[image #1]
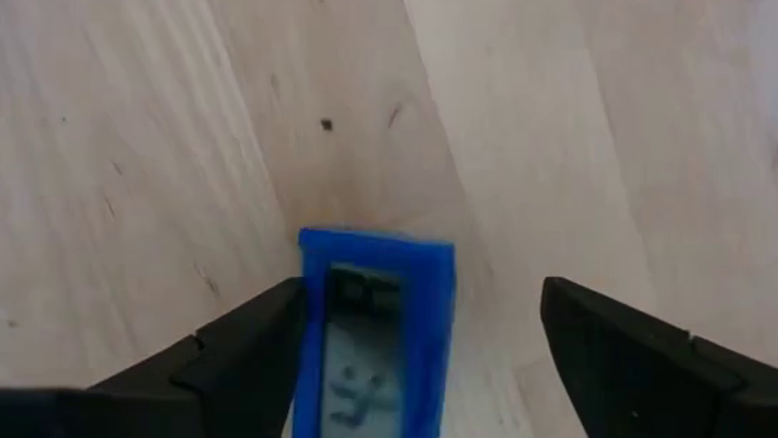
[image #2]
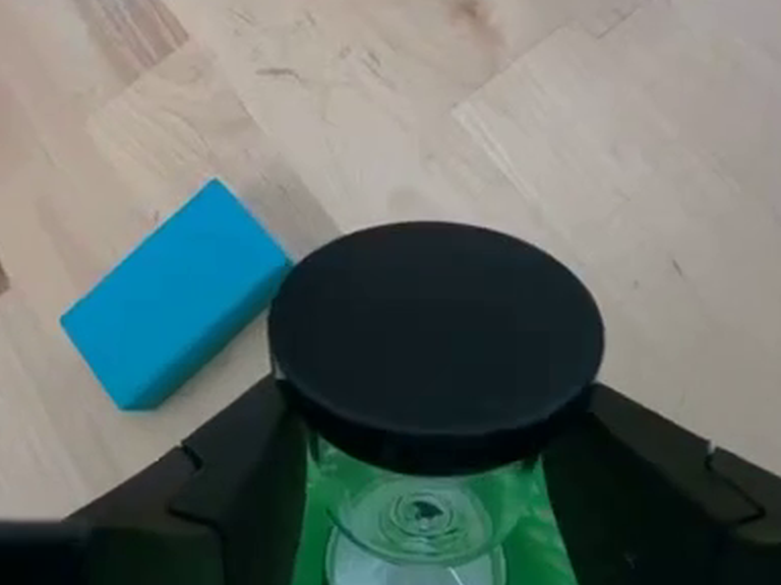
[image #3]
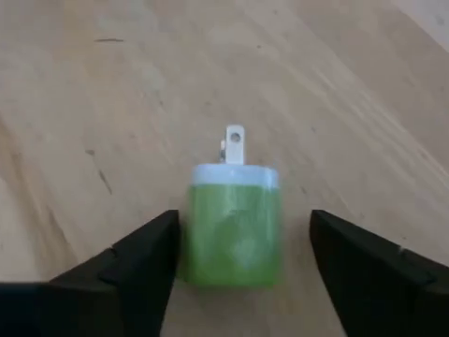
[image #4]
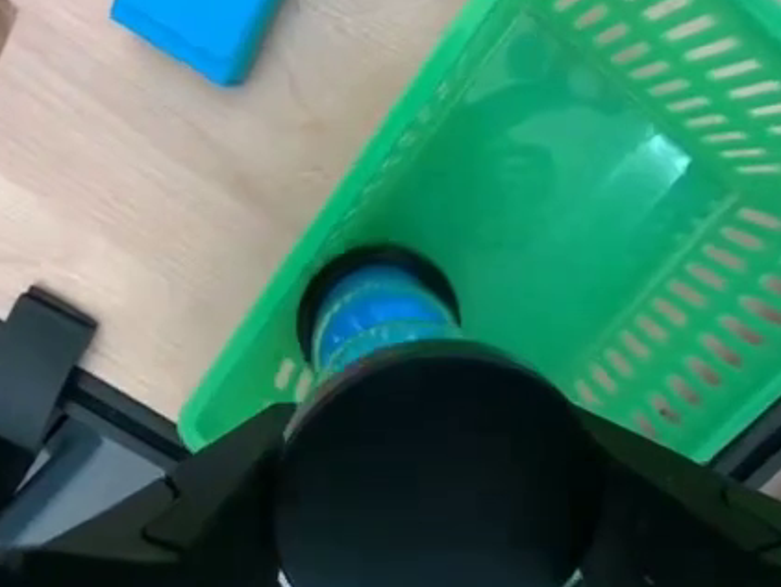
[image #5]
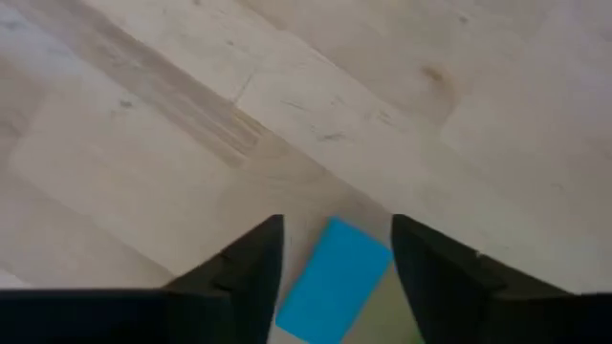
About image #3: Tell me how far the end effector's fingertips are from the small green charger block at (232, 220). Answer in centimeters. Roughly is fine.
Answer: 2 cm.
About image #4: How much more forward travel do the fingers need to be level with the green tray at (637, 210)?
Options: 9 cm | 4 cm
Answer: 9 cm
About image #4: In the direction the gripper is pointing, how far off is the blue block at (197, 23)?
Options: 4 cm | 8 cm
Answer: 8 cm
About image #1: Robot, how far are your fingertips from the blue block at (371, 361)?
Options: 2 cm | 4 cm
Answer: 2 cm
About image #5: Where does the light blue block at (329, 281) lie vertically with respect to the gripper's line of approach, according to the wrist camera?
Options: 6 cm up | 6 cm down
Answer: 6 cm down
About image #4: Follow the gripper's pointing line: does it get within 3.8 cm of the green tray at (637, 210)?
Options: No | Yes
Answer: No
